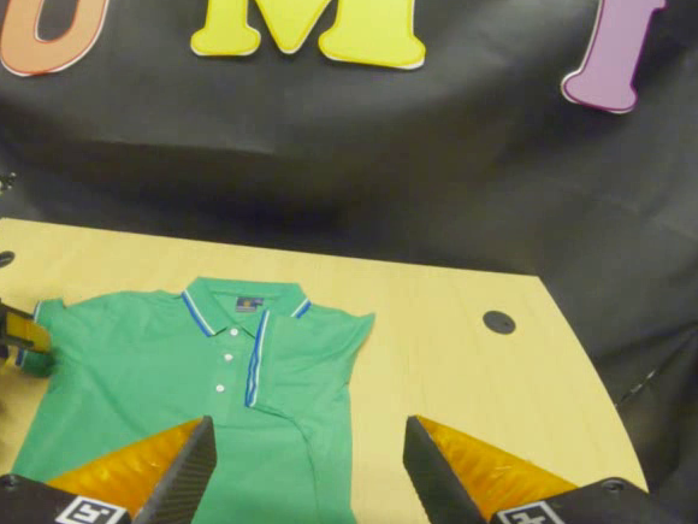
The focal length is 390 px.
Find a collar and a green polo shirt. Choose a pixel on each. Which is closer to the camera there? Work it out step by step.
Collar: at (283, 295), depth ≈ 54.1 cm
Green polo shirt: at (230, 349), depth ≈ 44.4 cm
Depths: 44.4 < 54.1
Closer to the camera: green polo shirt
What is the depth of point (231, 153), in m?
0.586
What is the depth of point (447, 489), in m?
0.090
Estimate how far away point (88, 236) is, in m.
0.632
